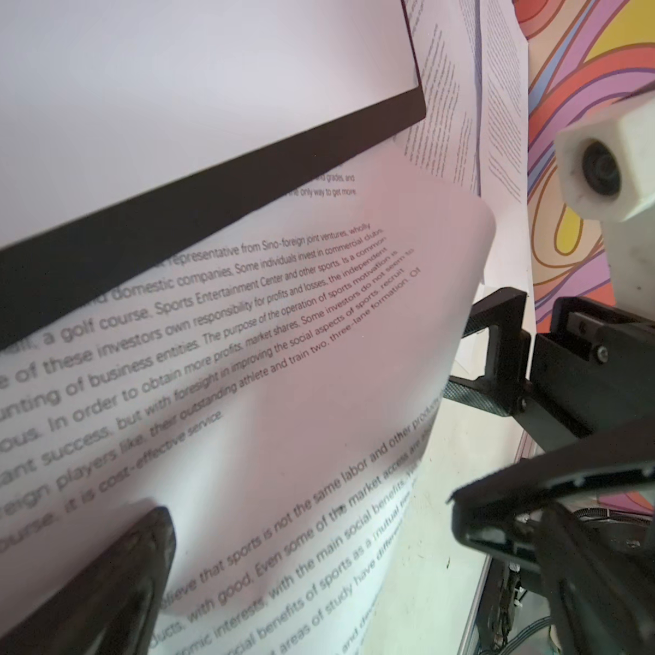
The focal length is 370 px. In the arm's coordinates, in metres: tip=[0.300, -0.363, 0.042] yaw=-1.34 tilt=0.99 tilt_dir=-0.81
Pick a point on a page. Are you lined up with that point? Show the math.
Page: pixel (232, 394)
Spot straight below the gripper: (241, 486)
Error right in the picture ≈ -0.004 m
Error up in the picture ≈ 0.029 m
Picture right, in the arm's axes = (cos(yaw), sin(yaw)) = (cos(-1.34), sin(-1.34)) = (0.229, -0.973)
Picture up, in the arm's axes = (-sin(yaw), cos(yaw)) = (0.973, 0.229)
Move = error right * picture right + error up * picture up = -0.004 * (0.229, -0.973) + 0.029 * (0.973, 0.229) = (0.027, 0.011) m
Target = tip + move = (0.300, -0.363) + (0.027, 0.011) = (0.327, -0.352) m
Length of the move = sqrt(0.027^2 + 0.011^2) = 0.029 m
Lined up (within 0.02 m)? 0.029 >= 0.02, so no
